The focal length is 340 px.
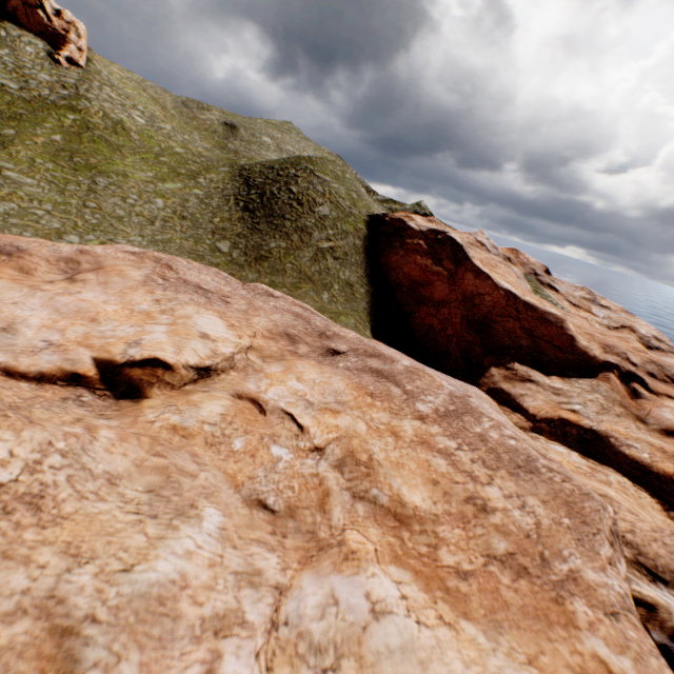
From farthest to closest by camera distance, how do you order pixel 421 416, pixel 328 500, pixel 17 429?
pixel 421 416 → pixel 328 500 → pixel 17 429

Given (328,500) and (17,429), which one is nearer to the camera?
(17,429)

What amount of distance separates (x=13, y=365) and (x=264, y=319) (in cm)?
1133

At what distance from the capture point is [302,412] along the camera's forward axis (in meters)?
15.5

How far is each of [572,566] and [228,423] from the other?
13.1 meters

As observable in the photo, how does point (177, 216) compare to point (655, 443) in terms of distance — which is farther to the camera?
point (177, 216)

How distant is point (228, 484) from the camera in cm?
1180

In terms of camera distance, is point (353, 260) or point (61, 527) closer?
point (61, 527)

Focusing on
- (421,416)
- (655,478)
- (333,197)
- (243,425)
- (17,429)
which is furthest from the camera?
(333,197)

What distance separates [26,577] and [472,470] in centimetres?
1388

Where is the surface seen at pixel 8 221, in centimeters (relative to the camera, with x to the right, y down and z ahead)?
(-2108, -741, 2166)

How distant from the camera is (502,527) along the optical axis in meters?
11.8

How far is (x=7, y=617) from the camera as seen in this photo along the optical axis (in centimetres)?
683

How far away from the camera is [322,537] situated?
428 inches

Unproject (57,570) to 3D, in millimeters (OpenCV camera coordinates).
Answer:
(-6417, 5354, 7734)

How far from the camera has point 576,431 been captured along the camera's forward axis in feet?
72.8

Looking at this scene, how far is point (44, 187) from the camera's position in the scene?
84.2 ft

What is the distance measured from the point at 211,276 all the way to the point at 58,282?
8.43 m

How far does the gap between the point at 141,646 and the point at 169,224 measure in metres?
28.4

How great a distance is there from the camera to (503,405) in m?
24.9

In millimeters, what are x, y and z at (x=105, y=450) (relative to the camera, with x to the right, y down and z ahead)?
(-7492, 3669, 10922)

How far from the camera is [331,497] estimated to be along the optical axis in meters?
12.2

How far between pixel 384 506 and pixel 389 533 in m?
1.02
